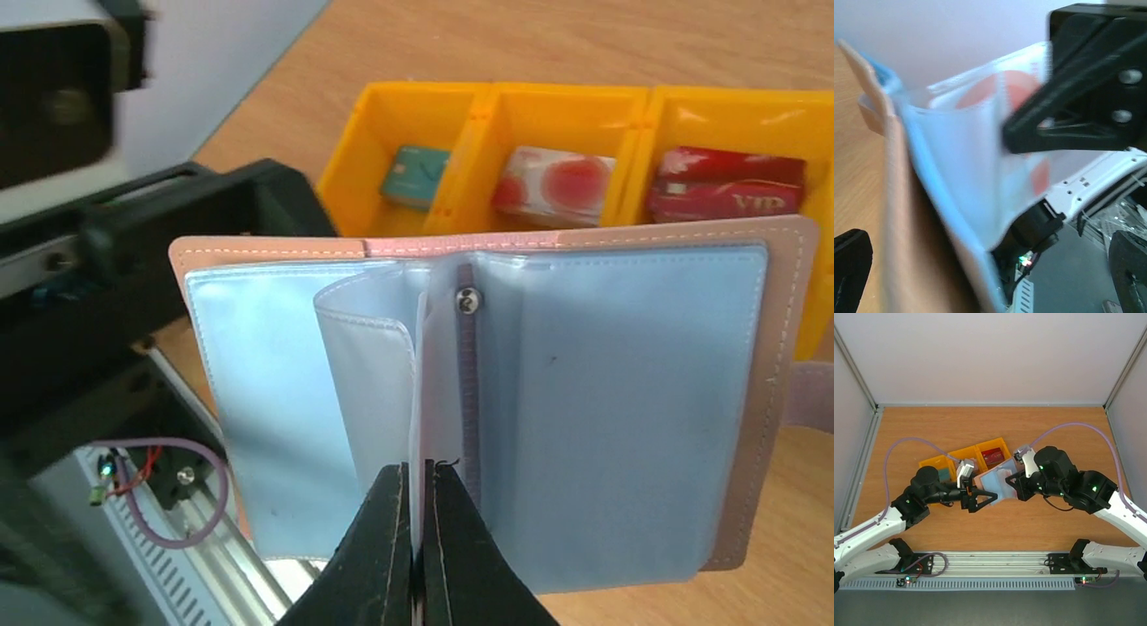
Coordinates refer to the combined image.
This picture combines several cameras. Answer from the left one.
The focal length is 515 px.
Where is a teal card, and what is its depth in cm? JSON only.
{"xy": [415, 173], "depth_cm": 47.6}
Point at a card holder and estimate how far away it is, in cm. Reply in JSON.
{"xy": [612, 392], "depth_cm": 12.0}
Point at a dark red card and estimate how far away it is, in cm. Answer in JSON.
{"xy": [723, 189], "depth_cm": 35.4}
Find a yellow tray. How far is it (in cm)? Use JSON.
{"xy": [489, 95], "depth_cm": 40.3}
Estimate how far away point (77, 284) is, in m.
0.15
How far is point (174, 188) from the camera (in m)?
0.16
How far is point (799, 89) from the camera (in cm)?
40.2
